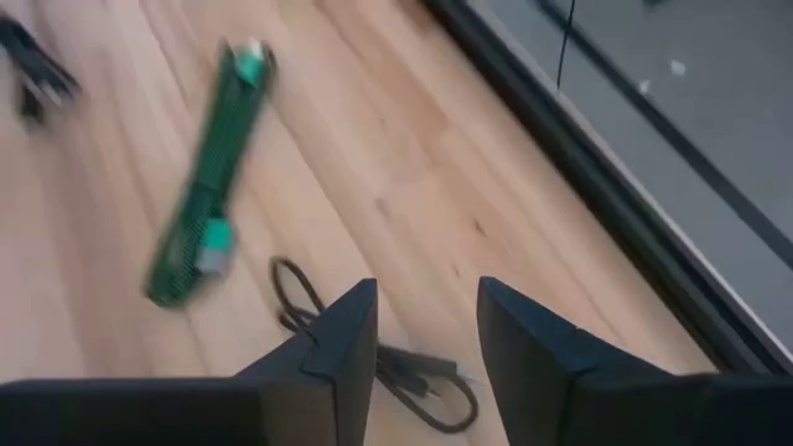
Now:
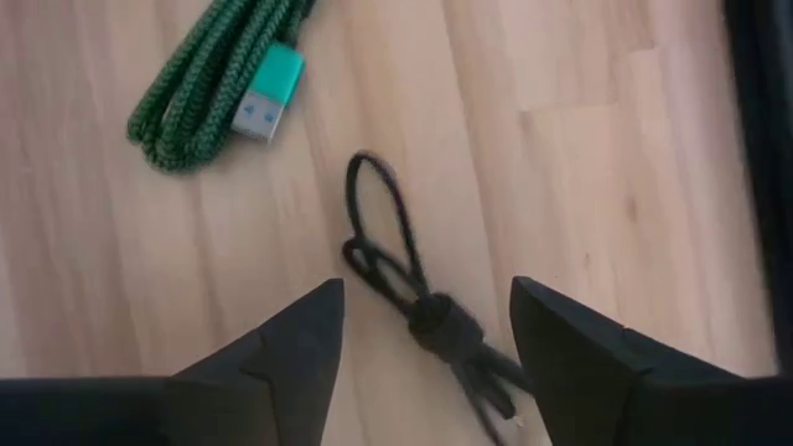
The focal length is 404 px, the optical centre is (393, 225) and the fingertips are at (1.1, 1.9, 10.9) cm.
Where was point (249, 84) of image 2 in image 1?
[200, 245]
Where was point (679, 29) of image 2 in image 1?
[467, 111]
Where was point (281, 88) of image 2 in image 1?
[219, 242]
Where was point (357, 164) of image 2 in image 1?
[275, 267]
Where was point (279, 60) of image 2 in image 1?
[214, 227]
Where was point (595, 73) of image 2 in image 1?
[417, 158]
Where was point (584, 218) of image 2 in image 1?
[444, 245]
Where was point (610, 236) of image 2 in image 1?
[468, 249]
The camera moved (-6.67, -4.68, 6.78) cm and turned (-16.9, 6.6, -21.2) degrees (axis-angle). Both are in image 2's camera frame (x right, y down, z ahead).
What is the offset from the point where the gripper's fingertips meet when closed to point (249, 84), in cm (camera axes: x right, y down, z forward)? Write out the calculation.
Match in image 1: (200, 245)
Lens distortion: small
With the camera's turn undone = (200, 245) rotated by (16.9, -6.6, 21.2) degrees = (157, 32)
Shift in x = 157 − 249 = -92 px
Pixels from centre = 157 − 393 = -236 px
Depth = (focal length × move right − pixels from centre × move ahead) ÷ shift = (404 × (-6.67) − (-236) × 6.78) ÷ (-92) = (-2694.68 − (-1600.08)) ÷ (-92) = -1094.6 ÷ (-92) = 11.9 cm
Right of the camera = (x − centre x) × depth ÷ focal length = (249 − 393) × 11.9 ÷ 404 = -4.2 cm
Down from the camera = (y − centre y) × depth ÷ focal length = (84 − 225) × 11.9 ÷ 404 = -4.2 cm
Offset = (right, down, depth) − fingertips = (-4.2, -4.2, 11.9) − (1.1, 1.9, 10.9) = (-5.3, -6.1, 1.0) cm
Would closing now pinch that exact spot? no
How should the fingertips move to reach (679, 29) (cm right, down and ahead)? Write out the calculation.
Match in image 1: (467, 111)
Lens distortion: small
With the camera's turn undone = (467, 111) rotated by (16.9, -6.6, 21.2) degrees = (490, 5)
Shift in x = 490 − 679 = -189 px
Pixels from centre = 490 − 393 = 97 px
Depth = (focal length × move right − pixels from centre × move ahead) ÷ shift = (404 × (-6.67) − 97 × 6.78) ÷ (-189) = (-2694.68 − 657.66) ÷ (-189) = -3352.34 ÷ (-189) = 17.7 cm
Right of the camera ≈ 12.7 cm
Down from the camera ≈ -8.7 cm
Offset = (right, down, depth) − fingertips = (12.7, -8.7, 17.7) − (1.1, 1.9, 10.9) = (11.6, -10.6, 6.8) cm
Would closing now pinch that exact spot? no
